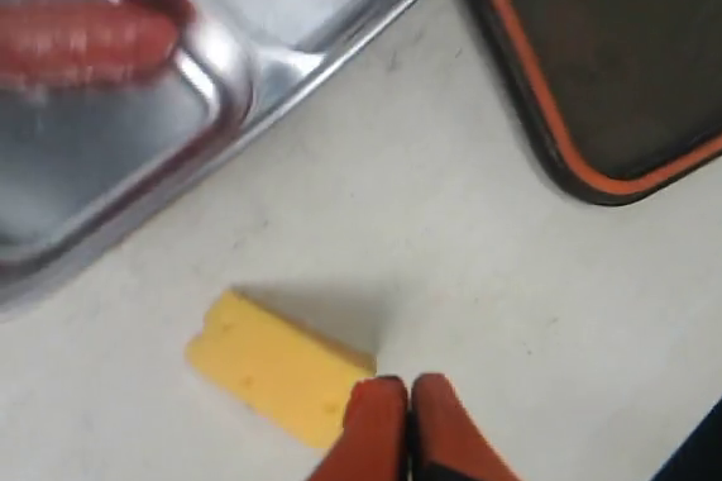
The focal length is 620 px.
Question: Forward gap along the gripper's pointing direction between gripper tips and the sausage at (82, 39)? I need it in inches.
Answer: 4.5 in

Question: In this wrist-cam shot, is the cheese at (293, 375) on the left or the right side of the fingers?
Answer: Left

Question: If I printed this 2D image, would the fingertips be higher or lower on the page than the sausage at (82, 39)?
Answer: Lower

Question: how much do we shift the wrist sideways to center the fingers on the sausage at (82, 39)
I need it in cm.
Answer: Left by 10.5 cm

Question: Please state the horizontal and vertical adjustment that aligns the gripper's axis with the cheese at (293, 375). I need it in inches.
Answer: Left by 1.6 in; down by 1.7 in

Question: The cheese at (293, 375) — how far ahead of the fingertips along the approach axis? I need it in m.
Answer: 0.089 m

